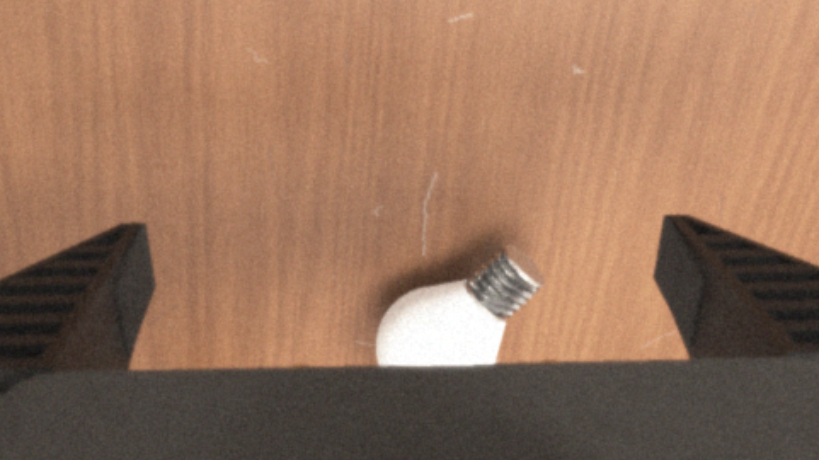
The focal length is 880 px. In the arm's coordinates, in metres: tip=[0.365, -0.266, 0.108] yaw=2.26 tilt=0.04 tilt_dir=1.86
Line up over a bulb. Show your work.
Bulb: at (458, 314)
Going straight down, the gripper lands at: (383, 102)
Offset right in the image ≈ 0.020 m
Offset up in the image ≈ -0.055 m
Image right, in the arm's axes = (cos(yaw), sin(yaw)) = (cos(2.26), sin(2.26)) = (-0.636, 0.772)
Image up, in the arm's axes = (-sin(yaw), cos(yaw)) = (-0.772, -0.636)
Move = offset right * image right + offset up * image up = 0.020 * (-0.636, 0.772) + (-0.055) * (-0.772, -0.636) = (0.030, 0.050) m
New position = tip + move = (0.365, -0.266) + (0.030, 0.050) = (0.395, -0.216) m
Distance to move = sqrt(0.030^2 + 0.050^2) = 0.058 m
Lined up to begin with (within 0.02 m)? 0.058 >= 0.02, so no
